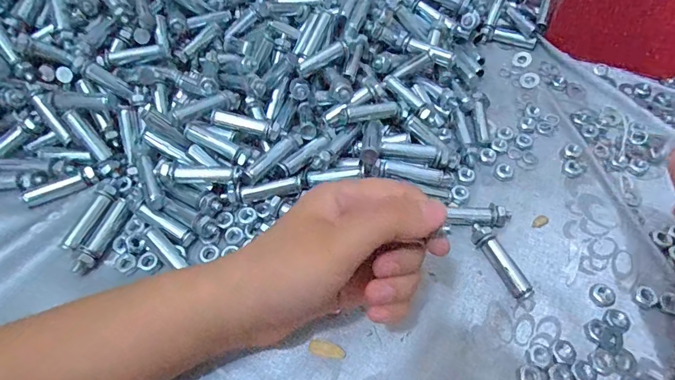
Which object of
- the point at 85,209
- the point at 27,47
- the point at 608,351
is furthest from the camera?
the point at 27,47

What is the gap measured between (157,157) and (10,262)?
0.110m

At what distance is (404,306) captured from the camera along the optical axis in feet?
0.682

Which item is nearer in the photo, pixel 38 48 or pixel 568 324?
pixel 568 324

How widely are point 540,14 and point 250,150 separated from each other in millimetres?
305

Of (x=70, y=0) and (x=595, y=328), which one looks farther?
(x=70, y=0)

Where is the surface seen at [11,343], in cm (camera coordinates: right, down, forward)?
(-15.2, 7.1, 19.6)

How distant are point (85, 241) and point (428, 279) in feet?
0.740

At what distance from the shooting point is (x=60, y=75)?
0.322 meters

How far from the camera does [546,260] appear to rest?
28.2 centimetres

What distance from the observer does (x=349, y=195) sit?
0.675ft

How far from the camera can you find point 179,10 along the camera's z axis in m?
0.375

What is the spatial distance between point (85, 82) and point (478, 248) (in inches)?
12.05

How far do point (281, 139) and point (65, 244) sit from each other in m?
0.157

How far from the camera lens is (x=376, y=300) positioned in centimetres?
19.7

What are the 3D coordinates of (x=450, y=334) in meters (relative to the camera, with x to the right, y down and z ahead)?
(0.068, 0.087, 0.255)

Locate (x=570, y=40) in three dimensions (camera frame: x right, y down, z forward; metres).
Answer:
(0.216, -0.139, 0.391)

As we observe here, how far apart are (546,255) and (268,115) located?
22.7cm

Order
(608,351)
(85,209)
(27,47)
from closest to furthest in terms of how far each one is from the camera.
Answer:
1. (608,351)
2. (85,209)
3. (27,47)

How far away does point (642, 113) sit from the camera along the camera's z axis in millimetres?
348

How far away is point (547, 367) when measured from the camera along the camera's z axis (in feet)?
0.797

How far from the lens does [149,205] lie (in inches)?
11.17

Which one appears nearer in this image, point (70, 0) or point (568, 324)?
point (568, 324)
